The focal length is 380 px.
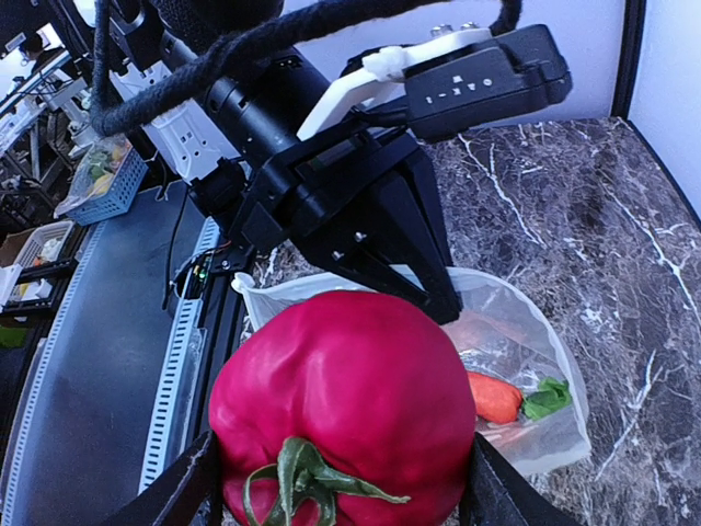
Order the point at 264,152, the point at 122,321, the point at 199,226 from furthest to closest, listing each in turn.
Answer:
the point at 199,226 → the point at 122,321 → the point at 264,152

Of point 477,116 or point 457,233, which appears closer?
point 477,116

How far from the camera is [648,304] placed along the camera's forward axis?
0.359 metres

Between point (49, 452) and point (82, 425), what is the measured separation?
104 mm

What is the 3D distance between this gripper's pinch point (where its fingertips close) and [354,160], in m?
0.102

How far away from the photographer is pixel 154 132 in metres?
0.710

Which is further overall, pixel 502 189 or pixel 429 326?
pixel 502 189

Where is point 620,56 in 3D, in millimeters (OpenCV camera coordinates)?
(539, -398, 505)

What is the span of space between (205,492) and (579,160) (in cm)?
66.4

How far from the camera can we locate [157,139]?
726 mm

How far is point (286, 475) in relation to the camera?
66 mm

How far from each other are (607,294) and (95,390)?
77.0 centimetres

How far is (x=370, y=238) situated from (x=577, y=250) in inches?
15.36

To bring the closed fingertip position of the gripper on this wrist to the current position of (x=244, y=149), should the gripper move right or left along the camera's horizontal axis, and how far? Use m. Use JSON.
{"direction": "left", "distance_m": 0.044}

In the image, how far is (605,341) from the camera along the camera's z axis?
1.172 ft

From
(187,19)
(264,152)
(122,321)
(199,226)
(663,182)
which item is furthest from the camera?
(199,226)

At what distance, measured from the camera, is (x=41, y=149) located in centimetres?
255.1

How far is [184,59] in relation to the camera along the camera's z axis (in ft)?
0.508

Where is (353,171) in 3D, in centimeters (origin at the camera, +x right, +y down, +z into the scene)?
(0.5, -3.4, 13.7)

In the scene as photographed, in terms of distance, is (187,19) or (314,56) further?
(314,56)

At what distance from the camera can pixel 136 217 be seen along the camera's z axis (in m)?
0.765

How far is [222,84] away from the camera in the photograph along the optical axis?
149mm

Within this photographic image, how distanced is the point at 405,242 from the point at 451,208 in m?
0.413

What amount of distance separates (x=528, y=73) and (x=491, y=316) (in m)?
0.114

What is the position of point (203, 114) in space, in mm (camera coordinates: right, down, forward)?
(-181, -196, 445)

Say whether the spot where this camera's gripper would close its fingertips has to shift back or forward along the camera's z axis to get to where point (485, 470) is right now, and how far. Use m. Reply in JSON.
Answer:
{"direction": "back", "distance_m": 0.022}

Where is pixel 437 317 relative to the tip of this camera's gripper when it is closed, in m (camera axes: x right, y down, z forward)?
(0.047, -0.026, 0.083)
